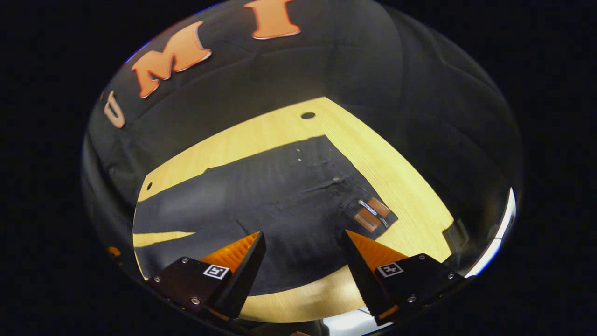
1. dist the jeans seen at 299,190 to the brown label seen at 368,217? Use a full sentence.
The actual distance between the jeans seen at 299,190 and the brown label seen at 368,217 is close to 145 millimetres.
2. How much is the distance from the surface at 392,164 to the surface at 201,188? Use a full sentence.
Going straight from the surface at 392,164 to the surface at 201,188 covers 525 millimetres.
3. Give me the range from the camera to the surface at 202,230. Use a full sentence.
Measured from the camera, the surface at 202,230 is 260 millimetres away.
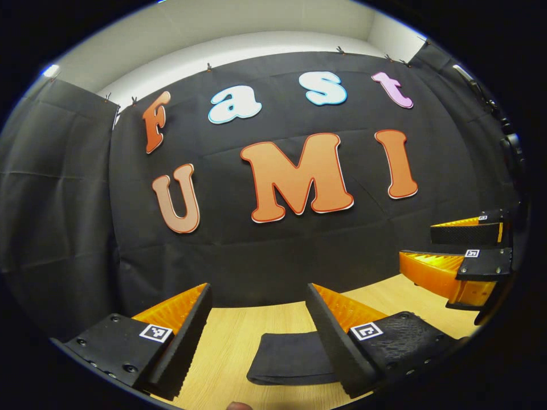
4. dist the surface at 207,245 to the surface at 229,162? Use a full sentence.
The actual distance between the surface at 207,245 and the surface at 229,162 is close to 372 millimetres.
5. How much is the distance from the surface at 187,318 to the surface at 331,162? Use a full sentence.
Going straight from the surface at 187,318 to the surface at 331,162 covers 651 millimetres.
6. Give me the range from the camera to the surface at 207,245. Use a full sentence.
Measured from the camera, the surface at 207,245 is 654 millimetres away.
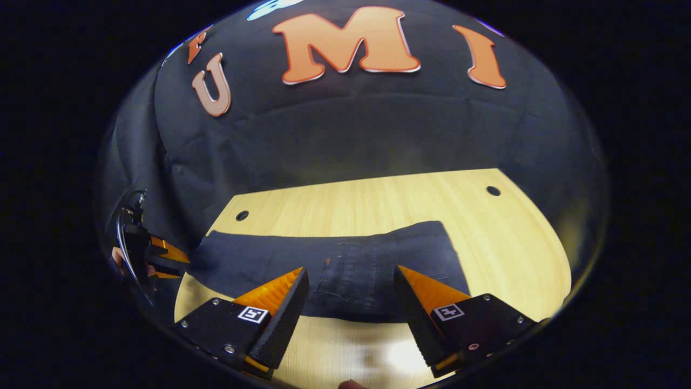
7. dist the surface at 434,142 to the surface at 369,168? Use a full sentence.
The actual distance between the surface at 434,142 and the surface at 369,168 is close to 241 millimetres.
8. How much is the distance from the surface at 370,131 to the surface at 387,115? Use a full sentence.
Going straight from the surface at 370,131 to the surface at 387,115 covers 75 millimetres.
9. Give me the range from the camera to the surface at 387,115. Use a full sentence.
Measured from the camera, the surface at 387,115 is 426 millimetres away.
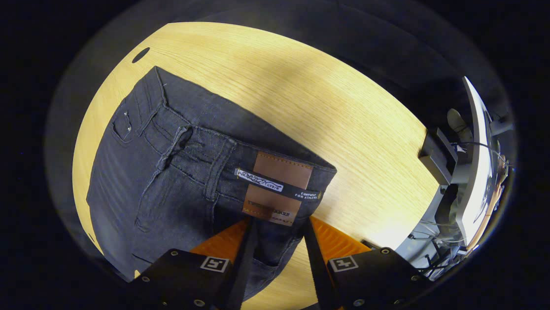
10. dist the surface at 296,132 to the wooden worktop seen at 355,135? Use a full sentence.
The actual distance between the surface at 296,132 and the wooden worktop seen at 355,135 is close to 64 millimetres.
11. How much is the distance from the surface at 287,212 to the surface at 387,156? Use a full sentence.
Going straight from the surface at 287,212 to the surface at 387,156 covers 130 millimetres.
12. Give me the range from the camera to the surface at 387,156. Use a full sentence.
Measured from the camera, the surface at 387,156 is 146 millimetres away.
